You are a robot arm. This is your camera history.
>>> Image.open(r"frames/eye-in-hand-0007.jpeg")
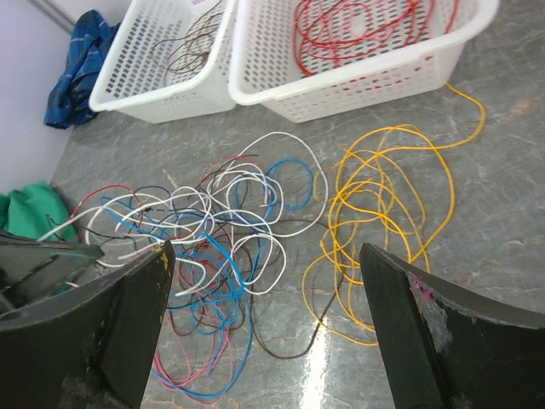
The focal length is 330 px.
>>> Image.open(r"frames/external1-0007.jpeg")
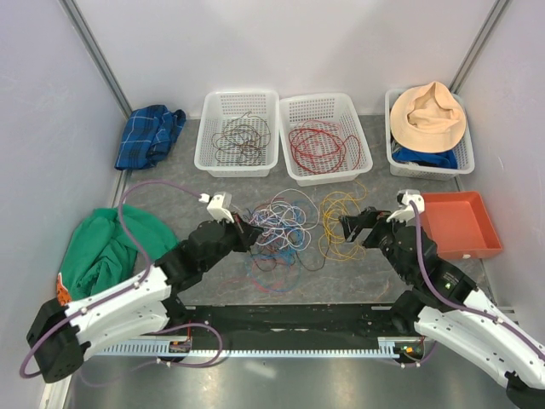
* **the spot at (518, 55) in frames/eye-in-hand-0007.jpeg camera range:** 34.8 cm
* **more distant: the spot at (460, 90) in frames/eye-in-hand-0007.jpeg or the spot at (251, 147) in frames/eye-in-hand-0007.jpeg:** the spot at (251, 147) in frames/eye-in-hand-0007.jpeg
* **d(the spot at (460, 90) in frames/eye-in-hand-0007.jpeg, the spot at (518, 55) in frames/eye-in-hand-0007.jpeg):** 6.3 cm
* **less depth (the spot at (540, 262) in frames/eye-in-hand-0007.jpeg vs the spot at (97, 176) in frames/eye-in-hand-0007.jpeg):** the spot at (540, 262) in frames/eye-in-hand-0007.jpeg
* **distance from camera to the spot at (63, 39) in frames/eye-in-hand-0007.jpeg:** 81.3 cm
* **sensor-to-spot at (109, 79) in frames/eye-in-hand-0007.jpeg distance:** 55.9 cm
